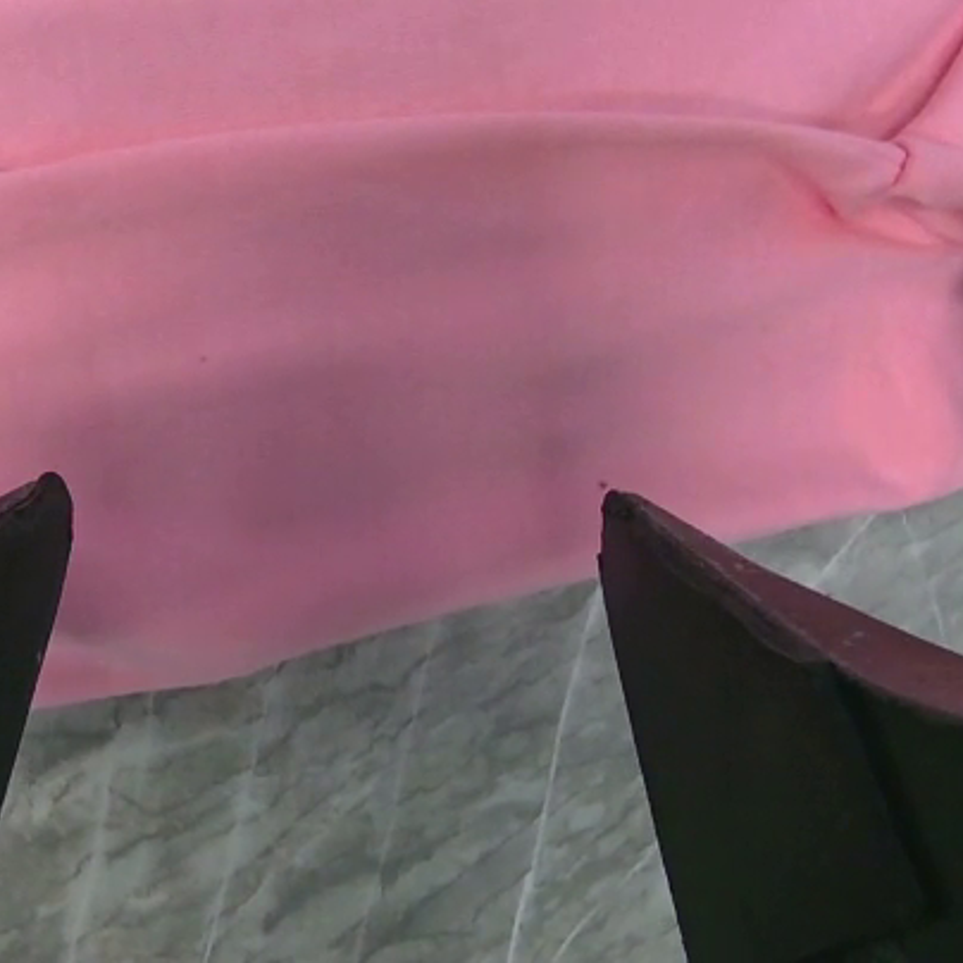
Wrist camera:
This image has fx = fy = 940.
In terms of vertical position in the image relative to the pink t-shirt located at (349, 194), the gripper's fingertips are further down.
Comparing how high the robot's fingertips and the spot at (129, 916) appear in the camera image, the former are higher.
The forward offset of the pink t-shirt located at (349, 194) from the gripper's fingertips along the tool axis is 6.5 cm.
